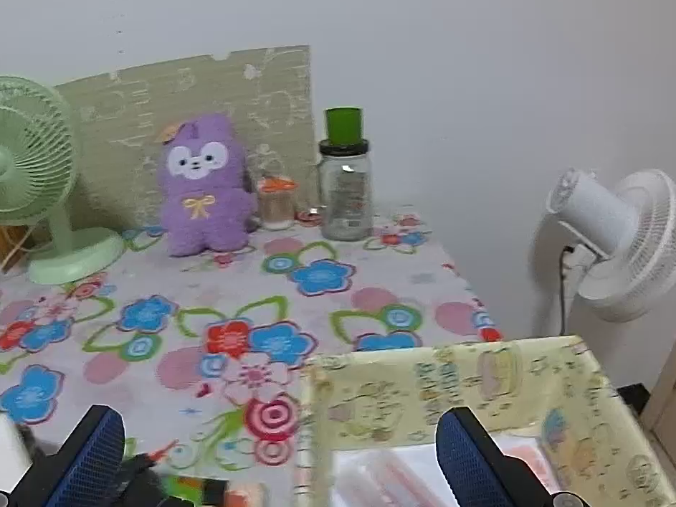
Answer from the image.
Does a push to the right in the image carry the green desk fan away from or toward the purple plush toy? Answer: Toward
To move the purple plush toy off the picture by the shortest route, should it be slid right or left? Answer: Left
